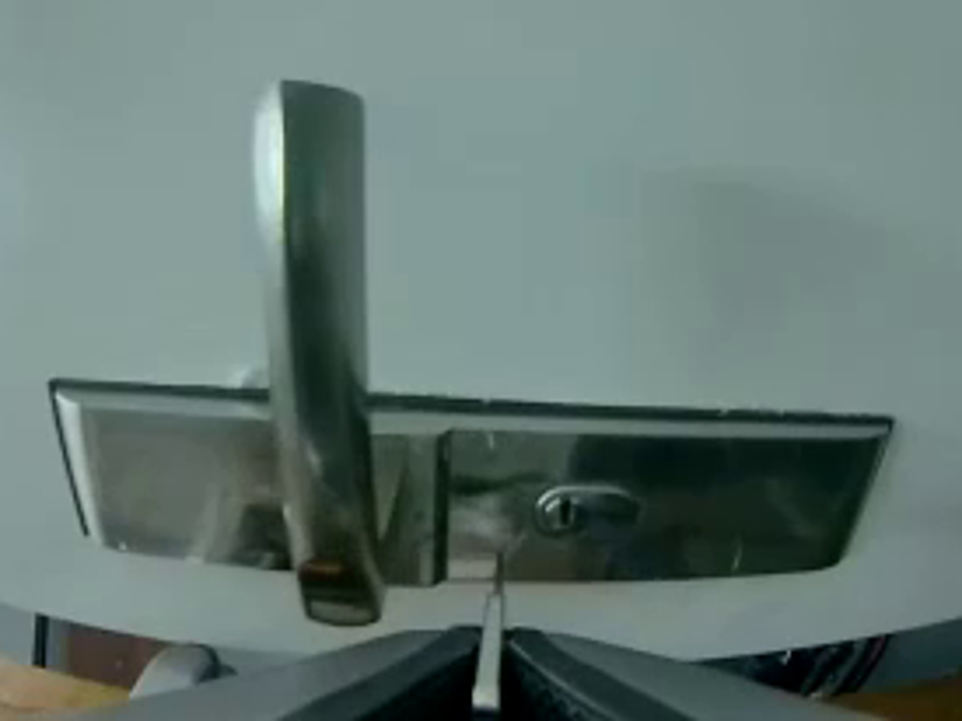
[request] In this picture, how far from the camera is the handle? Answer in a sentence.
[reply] From the viewpoint of this photo, the handle is 10.2 centimeters away.
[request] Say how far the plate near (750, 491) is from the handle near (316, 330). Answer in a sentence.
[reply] A string stretched from the plate to the handle would measure 17.1 centimeters.
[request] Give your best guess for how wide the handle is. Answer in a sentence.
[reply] The breadth of the handle is about 2.0 centimeters.
